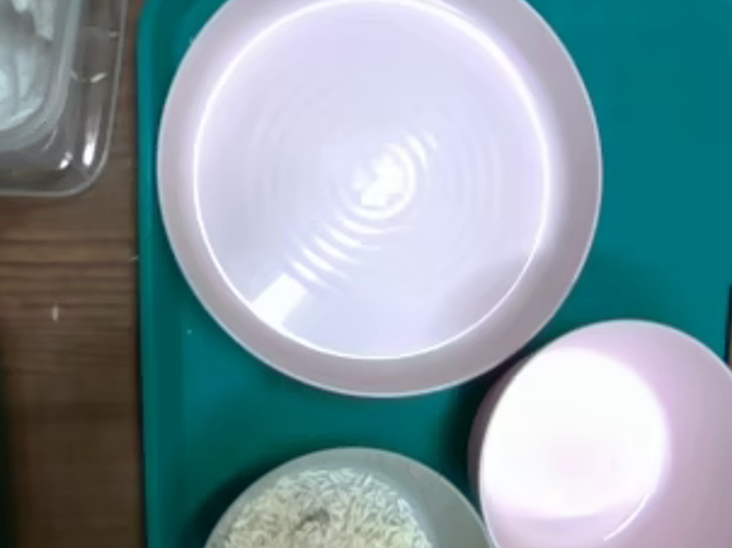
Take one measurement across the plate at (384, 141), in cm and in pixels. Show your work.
Physical size ≈ 18.5 cm
Edges: (158, 169), (599, 169)
Size in pixels = 599 − 158 = 441 px
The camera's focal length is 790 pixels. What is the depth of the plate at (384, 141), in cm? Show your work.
Distance from the camera = focal length × physical size ÷ size in pixels = 790 × 18.5 ÷ 441 = 33.1 cm
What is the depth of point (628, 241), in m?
0.358
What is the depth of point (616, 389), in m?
0.345
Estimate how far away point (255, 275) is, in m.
0.333
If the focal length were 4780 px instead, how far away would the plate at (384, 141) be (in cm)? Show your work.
Distance from the camera = focal length × physical size ÷ size in pixels = 4780 × 18.5 ÷ 441 = 200.5 cm
